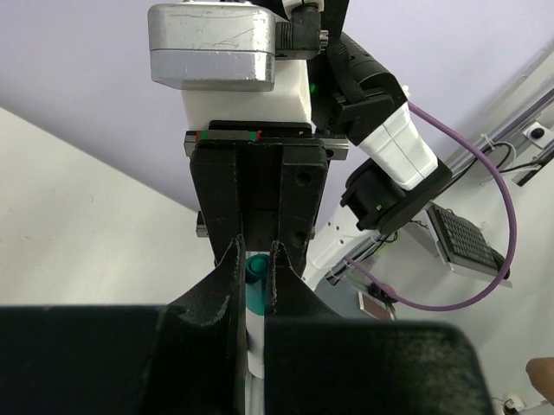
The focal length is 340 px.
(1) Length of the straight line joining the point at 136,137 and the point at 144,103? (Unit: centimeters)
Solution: About 8.6 centimeters
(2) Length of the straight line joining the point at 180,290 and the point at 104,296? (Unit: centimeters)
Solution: About 13.9 centimeters
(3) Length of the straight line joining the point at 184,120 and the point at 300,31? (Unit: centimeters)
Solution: About 67.6 centimeters
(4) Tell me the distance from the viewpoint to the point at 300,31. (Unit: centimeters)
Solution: About 11.6 centimeters
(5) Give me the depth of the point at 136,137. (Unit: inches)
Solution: About 30.1 inches
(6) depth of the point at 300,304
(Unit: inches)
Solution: About 3.2 inches
